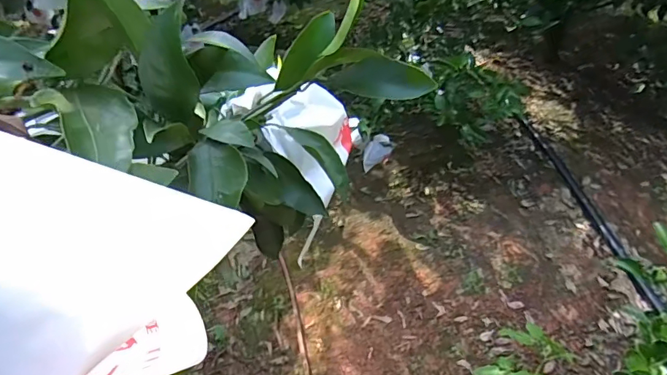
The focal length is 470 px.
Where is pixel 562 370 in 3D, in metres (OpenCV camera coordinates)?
(0.666, 0.531, 1.319)

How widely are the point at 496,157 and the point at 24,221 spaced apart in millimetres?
1969

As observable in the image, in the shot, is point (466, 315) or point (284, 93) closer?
point (284, 93)

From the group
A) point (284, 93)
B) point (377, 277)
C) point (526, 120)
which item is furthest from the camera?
point (526, 120)

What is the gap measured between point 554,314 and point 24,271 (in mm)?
1598

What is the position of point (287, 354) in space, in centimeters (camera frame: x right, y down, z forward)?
(-13.3, 49.7, 139.8)

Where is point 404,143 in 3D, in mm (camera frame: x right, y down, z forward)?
(303, -184, 1936)

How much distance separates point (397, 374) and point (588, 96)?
1613 mm

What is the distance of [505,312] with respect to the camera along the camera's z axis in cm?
145.8

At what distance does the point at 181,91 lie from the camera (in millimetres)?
235

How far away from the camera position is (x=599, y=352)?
52.72 inches

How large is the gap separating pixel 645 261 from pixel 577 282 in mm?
308

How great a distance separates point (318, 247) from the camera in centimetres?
169.7

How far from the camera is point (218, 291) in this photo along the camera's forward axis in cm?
160.5

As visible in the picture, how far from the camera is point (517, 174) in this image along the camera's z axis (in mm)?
1824

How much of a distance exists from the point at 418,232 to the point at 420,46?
2.135ft

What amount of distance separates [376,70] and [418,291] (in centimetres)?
136.5

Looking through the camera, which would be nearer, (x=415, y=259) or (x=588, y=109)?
(x=415, y=259)

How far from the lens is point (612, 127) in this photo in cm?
200.3

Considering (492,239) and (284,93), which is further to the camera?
(492,239)

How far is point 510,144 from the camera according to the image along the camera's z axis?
6.454ft

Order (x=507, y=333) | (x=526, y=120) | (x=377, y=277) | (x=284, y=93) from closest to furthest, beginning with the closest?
1. (x=284, y=93)
2. (x=507, y=333)
3. (x=377, y=277)
4. (x=526, y=120)

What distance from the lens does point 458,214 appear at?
1.72 meters
